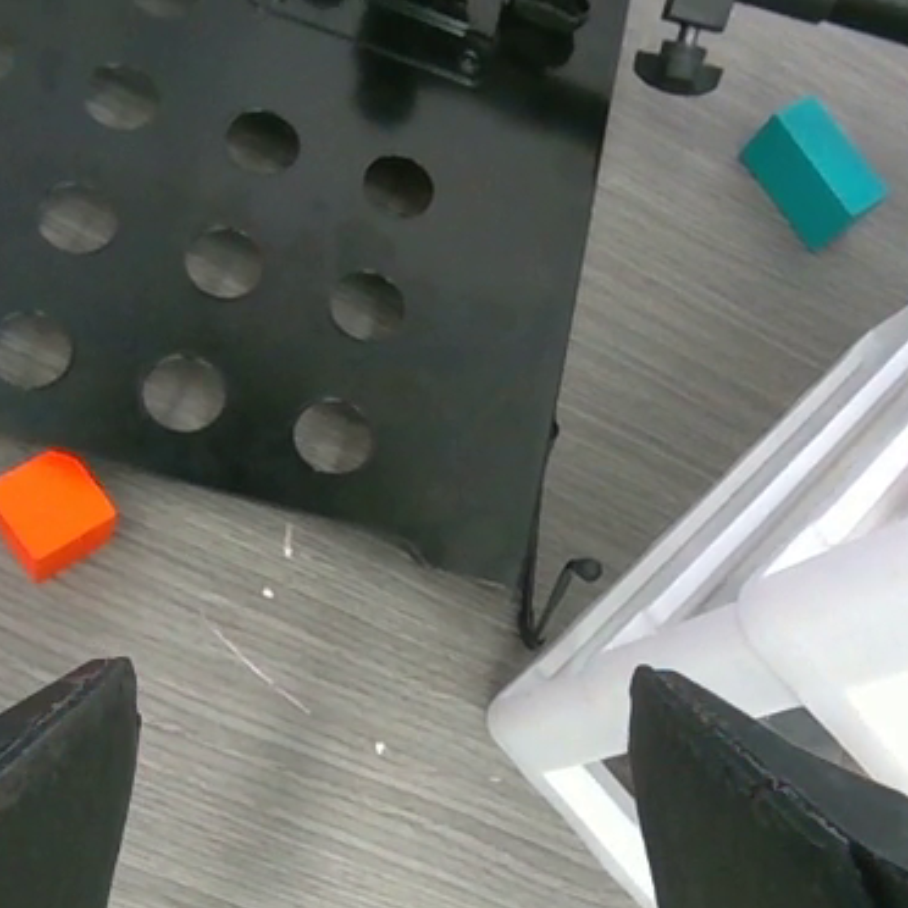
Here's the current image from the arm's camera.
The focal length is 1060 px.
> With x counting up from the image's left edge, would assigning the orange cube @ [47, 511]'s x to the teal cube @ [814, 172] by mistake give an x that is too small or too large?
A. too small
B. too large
A. too small
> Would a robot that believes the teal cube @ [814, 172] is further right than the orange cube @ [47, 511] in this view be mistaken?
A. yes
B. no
B. no
